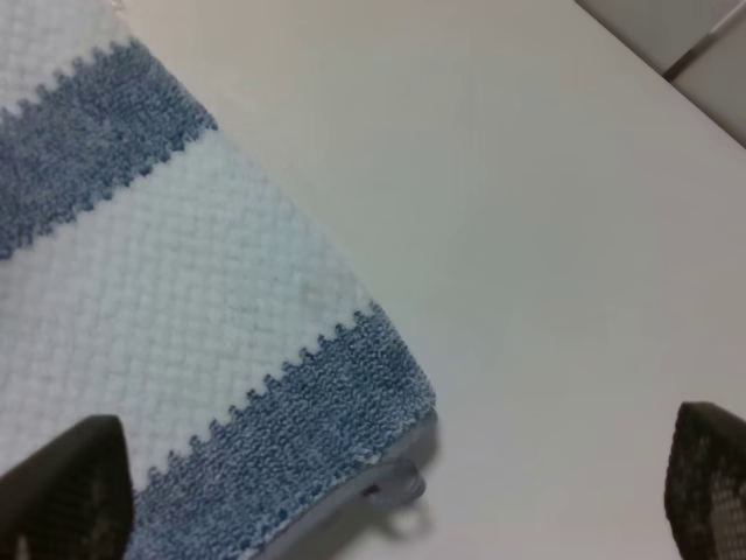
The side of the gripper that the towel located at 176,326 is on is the left.
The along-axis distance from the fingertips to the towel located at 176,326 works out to 0.136 metres.
